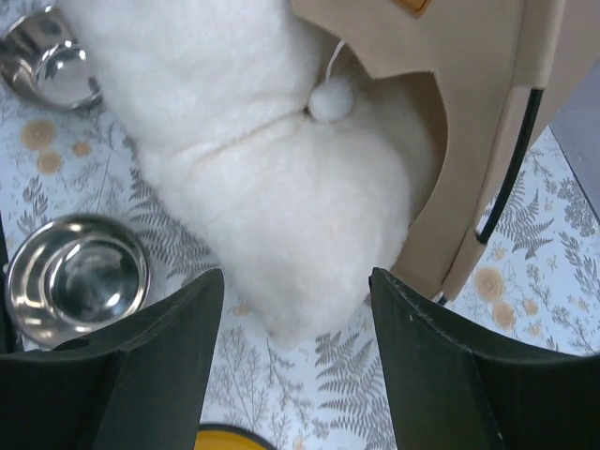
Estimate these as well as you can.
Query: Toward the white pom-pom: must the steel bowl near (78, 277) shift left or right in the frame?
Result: right
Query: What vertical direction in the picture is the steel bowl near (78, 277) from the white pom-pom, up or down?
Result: down
